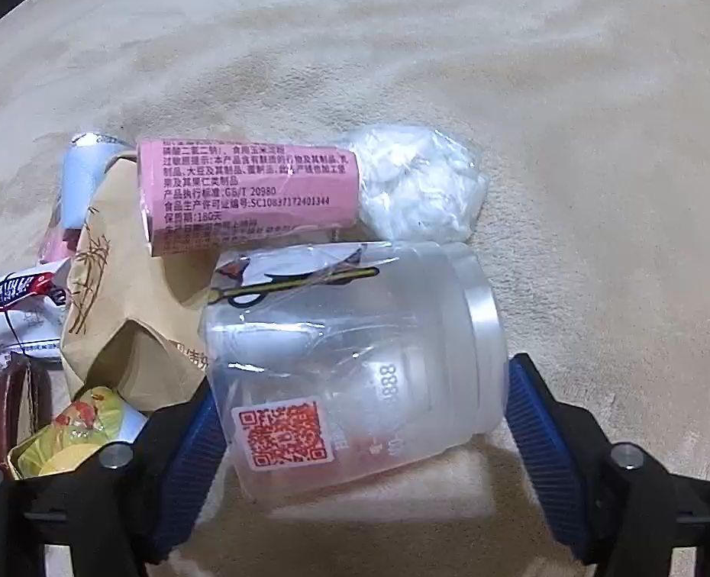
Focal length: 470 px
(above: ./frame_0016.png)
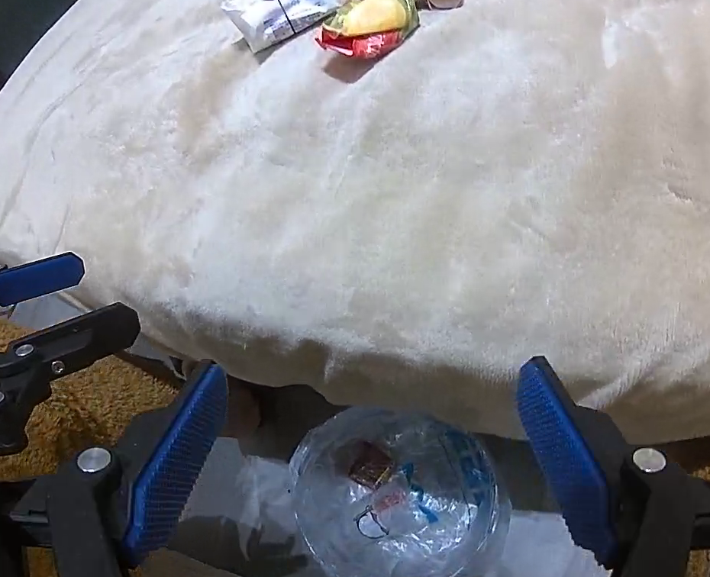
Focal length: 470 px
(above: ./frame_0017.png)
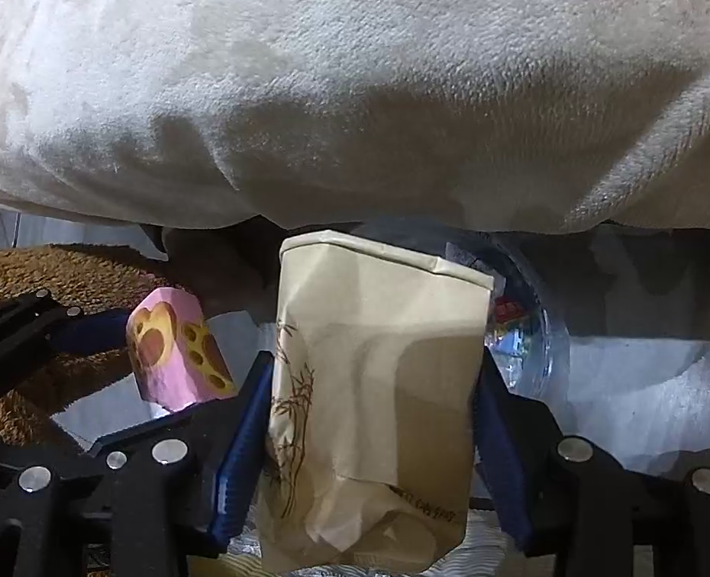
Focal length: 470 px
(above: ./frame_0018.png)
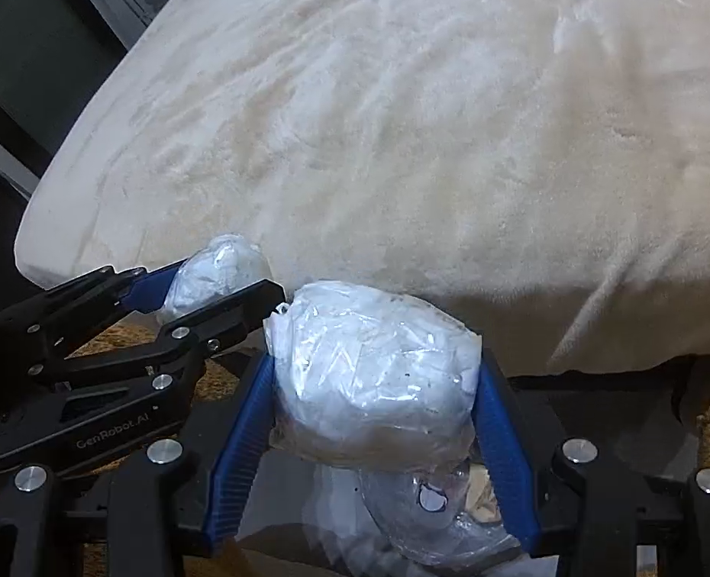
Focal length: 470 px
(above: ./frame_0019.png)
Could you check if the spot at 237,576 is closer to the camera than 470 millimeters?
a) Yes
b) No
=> a)
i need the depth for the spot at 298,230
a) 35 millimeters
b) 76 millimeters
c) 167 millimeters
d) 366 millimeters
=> d)
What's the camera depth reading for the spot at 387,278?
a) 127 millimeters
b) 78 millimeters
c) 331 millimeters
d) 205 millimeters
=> c)
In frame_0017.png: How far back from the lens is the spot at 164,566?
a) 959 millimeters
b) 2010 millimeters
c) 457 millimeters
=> c)
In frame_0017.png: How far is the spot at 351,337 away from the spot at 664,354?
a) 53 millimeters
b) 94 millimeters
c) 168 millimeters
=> c)
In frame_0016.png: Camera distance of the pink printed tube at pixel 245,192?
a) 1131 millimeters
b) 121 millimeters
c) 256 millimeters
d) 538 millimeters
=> b)
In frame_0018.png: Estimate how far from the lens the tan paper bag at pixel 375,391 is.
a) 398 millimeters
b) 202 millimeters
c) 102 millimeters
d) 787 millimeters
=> c)
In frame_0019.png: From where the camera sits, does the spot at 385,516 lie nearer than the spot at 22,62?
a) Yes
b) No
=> a)
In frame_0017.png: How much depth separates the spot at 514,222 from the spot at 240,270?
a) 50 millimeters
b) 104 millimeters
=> a)
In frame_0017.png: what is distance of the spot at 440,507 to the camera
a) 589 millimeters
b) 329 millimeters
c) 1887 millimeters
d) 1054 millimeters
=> a)
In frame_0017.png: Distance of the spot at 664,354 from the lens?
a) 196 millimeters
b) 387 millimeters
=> a)
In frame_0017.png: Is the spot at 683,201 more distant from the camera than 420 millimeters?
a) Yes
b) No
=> b)
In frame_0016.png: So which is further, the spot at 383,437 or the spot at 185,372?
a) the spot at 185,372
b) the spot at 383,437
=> a)
